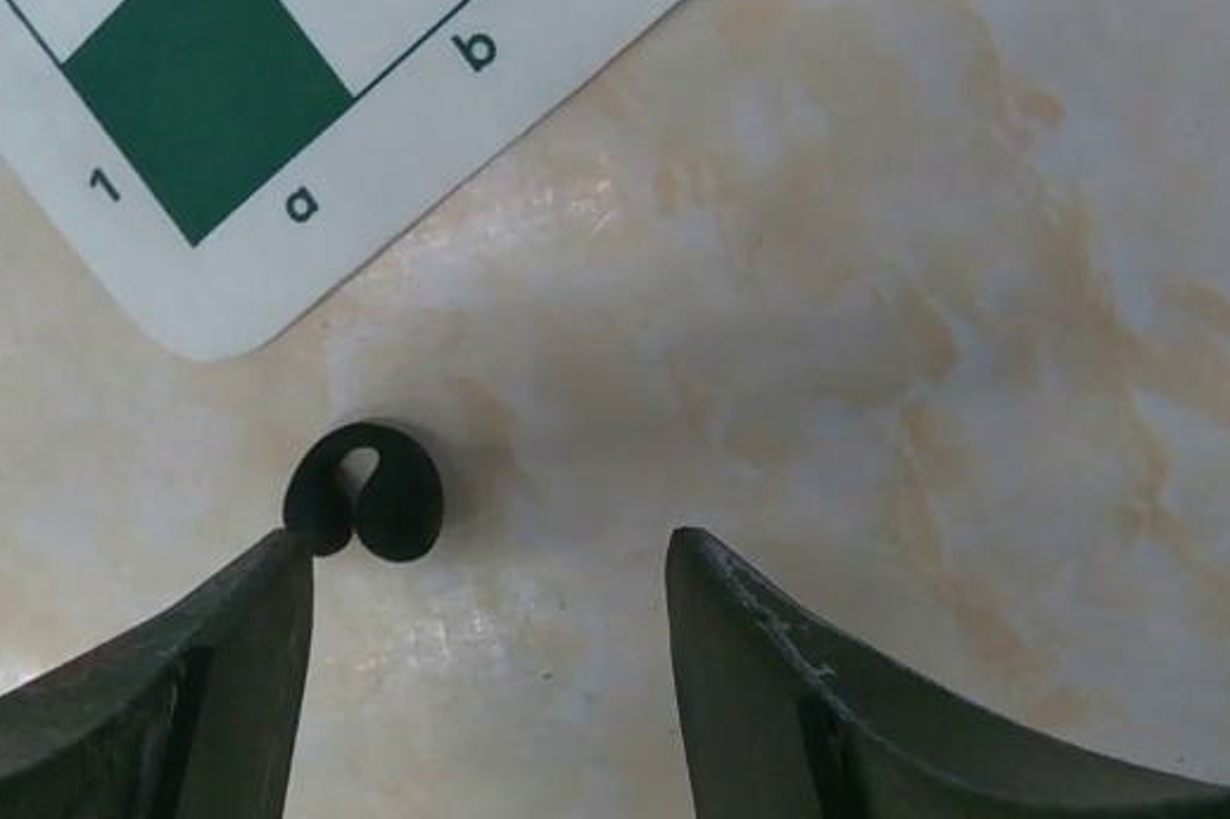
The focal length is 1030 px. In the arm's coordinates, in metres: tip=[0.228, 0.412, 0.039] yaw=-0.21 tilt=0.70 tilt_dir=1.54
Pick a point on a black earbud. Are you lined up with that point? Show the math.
Black earbud: pixel (392, 513)
Going straight down, the gripper lands at: (511, 487)
Error right in the image ≈ -0.017 m
Error up in the image ≈ -0.002 m
Image right, in the arm's axes = (cos(yaw), sin(yaw)) = (cos(-0.21), sin(-0.21)) = (0.978, -0.208)
Image up, in the arm's axes = (-sin(yaw), cos(yaw)) = (0.208, 0.978)
Move = error right · image right + error up · image up = -0.017 · (0.978, -0.208) + (-0.002) · (0.208, 0.978) = (-0.017, 0.002) m
New position = tip + move = (0.228, 0.412) + (-0.017, 0.002) = (0.211, 0.414) m
Distance to move = √((-0.017)² + 0.002²) = 0.017 m
Lined up (within 0.02 m)? 0.017 < 0.02, so yes
